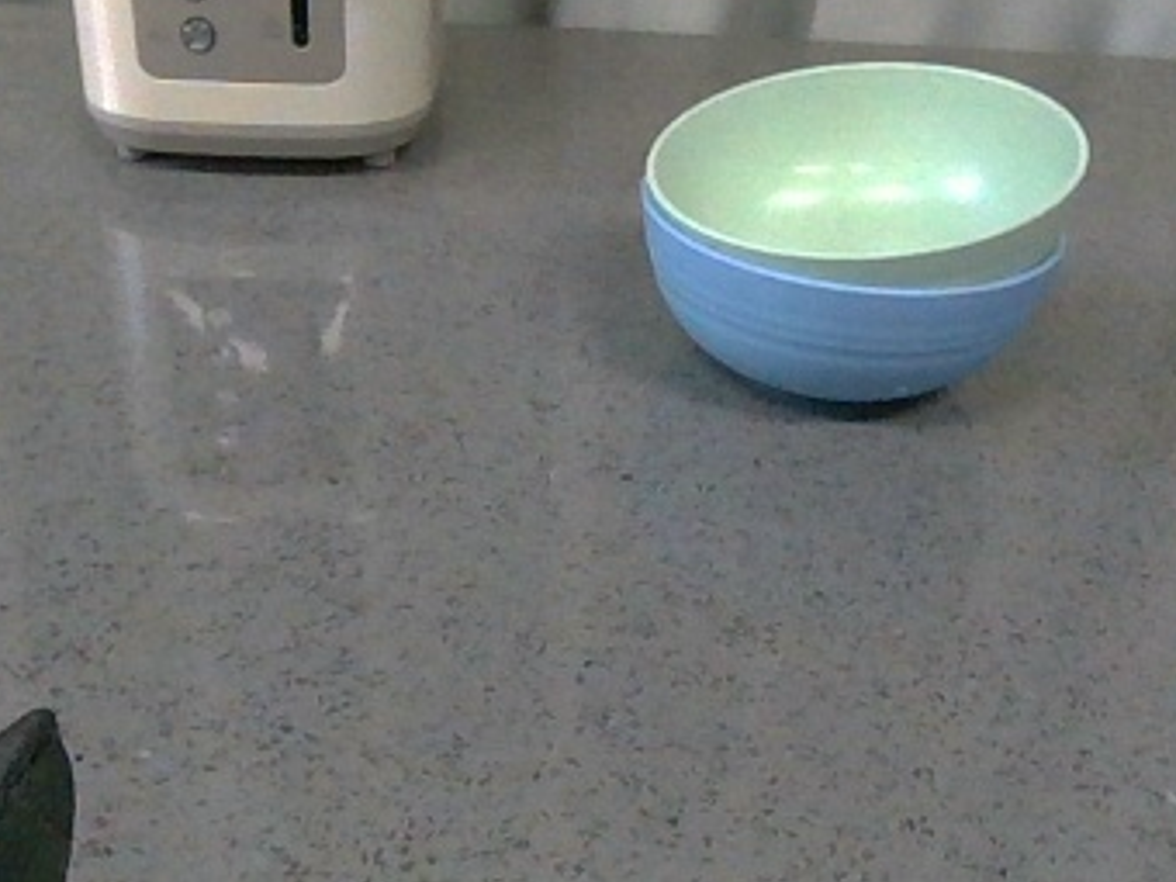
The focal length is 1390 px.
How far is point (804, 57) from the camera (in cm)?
78.0
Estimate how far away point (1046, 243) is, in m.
0.40
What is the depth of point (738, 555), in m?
0.37
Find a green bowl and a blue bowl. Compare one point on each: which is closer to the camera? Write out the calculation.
Green bowl: pixel (862, 171), depth: about 48.7 cm
Blue bowl: pixel (849, 316), depth: about 39.7 cm
Compare the depths: 39.7 < 48.7
Closer to the camera: blue bowl
